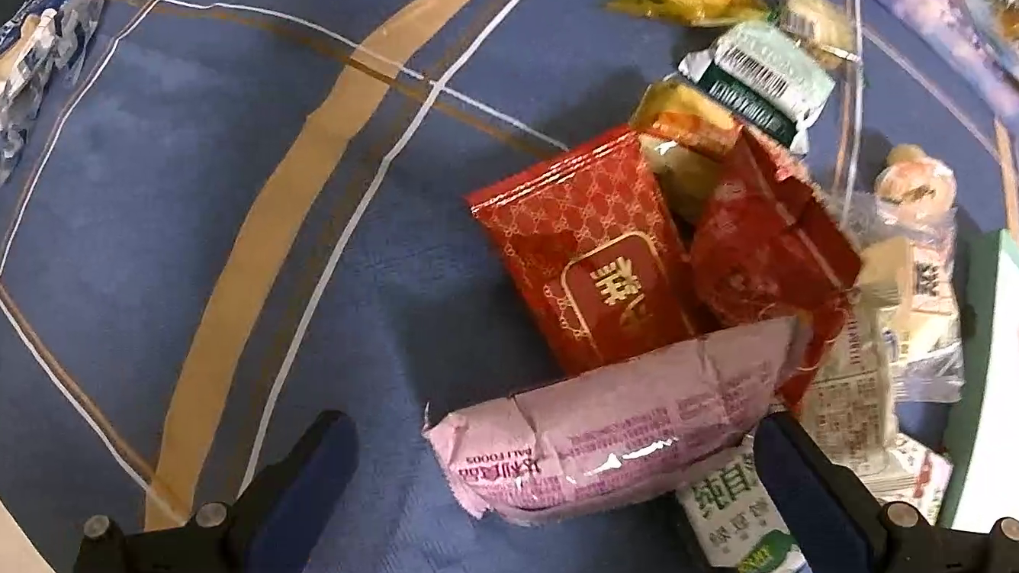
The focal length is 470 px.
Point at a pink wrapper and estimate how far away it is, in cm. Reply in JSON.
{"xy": [612, 436], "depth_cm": 10.9}
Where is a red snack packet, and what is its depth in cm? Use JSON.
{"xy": [583, 230], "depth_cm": 14.9}
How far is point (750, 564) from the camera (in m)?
0.133
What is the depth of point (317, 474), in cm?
8.2
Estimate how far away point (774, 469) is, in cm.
9.3
